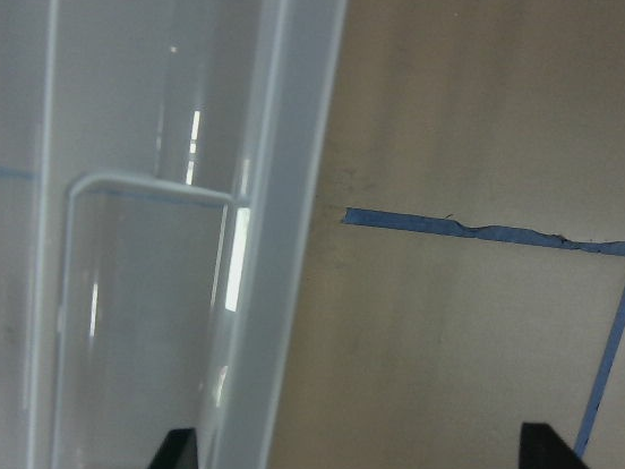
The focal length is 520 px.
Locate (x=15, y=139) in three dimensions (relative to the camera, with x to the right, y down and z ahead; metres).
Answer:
(-0.160, -0.051, 0.285)

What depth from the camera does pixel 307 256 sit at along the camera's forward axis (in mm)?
323

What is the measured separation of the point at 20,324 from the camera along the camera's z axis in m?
0.310

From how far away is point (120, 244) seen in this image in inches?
12.05

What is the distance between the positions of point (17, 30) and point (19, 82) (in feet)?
0.085

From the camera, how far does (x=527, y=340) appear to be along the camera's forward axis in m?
0.359

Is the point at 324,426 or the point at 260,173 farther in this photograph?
the point at 324,426

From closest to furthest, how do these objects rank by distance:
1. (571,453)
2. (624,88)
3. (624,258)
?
(571,453) → (624,88) → (624,258)

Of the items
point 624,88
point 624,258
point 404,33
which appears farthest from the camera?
point 624,258

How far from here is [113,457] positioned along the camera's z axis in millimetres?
338

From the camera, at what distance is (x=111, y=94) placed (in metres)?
0.286

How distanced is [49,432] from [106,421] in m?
0.035

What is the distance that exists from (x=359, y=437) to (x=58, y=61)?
0.974 ft

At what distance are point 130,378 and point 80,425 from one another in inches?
1.76

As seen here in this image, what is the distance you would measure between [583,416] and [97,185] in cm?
37.1

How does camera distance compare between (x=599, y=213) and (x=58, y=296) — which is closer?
(x=58, y=296)

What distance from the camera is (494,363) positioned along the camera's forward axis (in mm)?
360

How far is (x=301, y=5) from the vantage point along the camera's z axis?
0.288 meters

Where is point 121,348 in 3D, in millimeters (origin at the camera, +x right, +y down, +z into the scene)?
(-117, 70, 322)

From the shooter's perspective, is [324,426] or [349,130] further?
[324,426]

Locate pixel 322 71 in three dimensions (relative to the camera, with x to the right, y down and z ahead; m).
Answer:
(0.005, -0.092, 0.298)

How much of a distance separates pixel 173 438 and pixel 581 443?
0.362 meters

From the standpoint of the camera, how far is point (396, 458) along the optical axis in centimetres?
36.9
